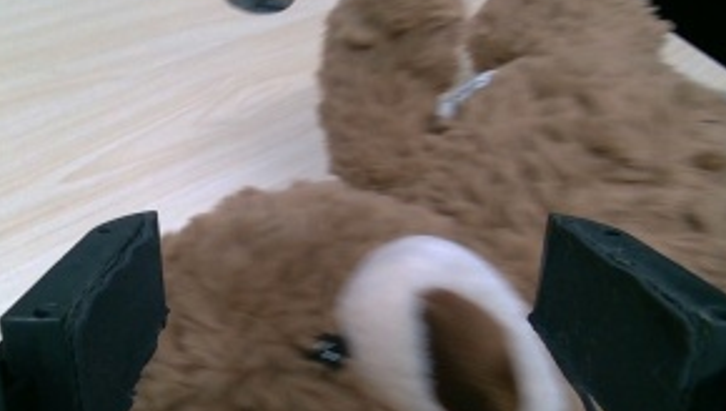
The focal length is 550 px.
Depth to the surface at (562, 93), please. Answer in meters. Maybe 0.228 m.
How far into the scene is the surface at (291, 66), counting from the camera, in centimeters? It's roughly 32.6 cm from the lens.
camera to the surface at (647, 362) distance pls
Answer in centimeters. 7.8 cm or so.
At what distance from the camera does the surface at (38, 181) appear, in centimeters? I'd estimate 24.4 cm.
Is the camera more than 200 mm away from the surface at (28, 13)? Yes.
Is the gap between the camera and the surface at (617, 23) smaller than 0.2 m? No.
